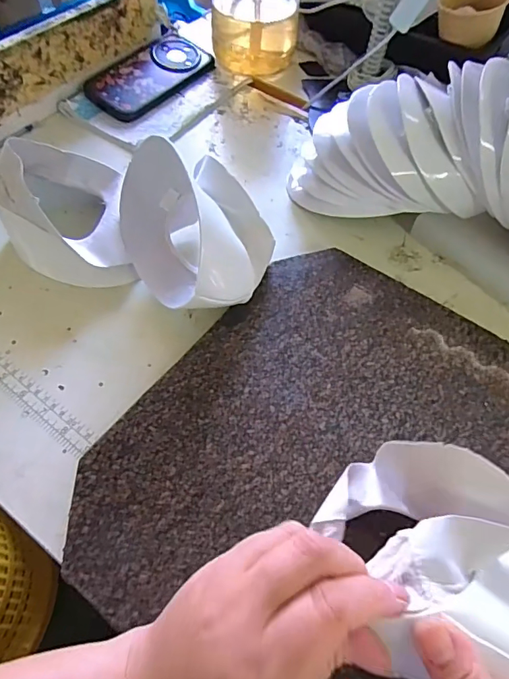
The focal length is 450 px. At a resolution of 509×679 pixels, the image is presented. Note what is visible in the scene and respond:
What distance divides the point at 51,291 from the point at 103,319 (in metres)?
0.06

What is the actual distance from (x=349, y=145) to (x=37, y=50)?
0.38m

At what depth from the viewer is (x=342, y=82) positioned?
0.59m

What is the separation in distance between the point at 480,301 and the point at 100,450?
35.6 centimetres

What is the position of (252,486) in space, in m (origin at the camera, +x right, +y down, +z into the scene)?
(-0.001, 0.102, 0.317)

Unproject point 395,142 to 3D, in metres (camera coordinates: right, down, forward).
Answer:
(0.122, -0.171, 0.393)

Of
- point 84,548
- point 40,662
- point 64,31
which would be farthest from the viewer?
point 64,31

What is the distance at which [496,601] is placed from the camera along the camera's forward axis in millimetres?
215

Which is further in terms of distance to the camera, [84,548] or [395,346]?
[395,346]

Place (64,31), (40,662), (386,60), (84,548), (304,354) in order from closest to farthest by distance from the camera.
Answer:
1. (40,662)
2. (84,548)
3. (304,354)
4. (64,31)
5. (386,60)

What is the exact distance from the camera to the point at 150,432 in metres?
0.34

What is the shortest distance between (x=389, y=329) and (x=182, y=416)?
7.39 inches

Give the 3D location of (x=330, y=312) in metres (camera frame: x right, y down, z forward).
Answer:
(0.066, -0.023, 0.395)

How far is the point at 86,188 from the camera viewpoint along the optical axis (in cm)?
44.3

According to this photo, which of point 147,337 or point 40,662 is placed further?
point 147,337

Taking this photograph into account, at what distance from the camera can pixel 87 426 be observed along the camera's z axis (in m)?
0.36

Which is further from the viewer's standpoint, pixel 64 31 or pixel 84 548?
pixel 64 31

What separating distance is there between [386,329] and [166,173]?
23.3 cm

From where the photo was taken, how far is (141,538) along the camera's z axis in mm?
297

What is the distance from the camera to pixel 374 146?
0.39 meters

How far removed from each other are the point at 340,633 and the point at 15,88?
0.60 m

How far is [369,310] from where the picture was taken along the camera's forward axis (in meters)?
0.40

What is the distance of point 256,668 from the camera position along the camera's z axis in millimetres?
163
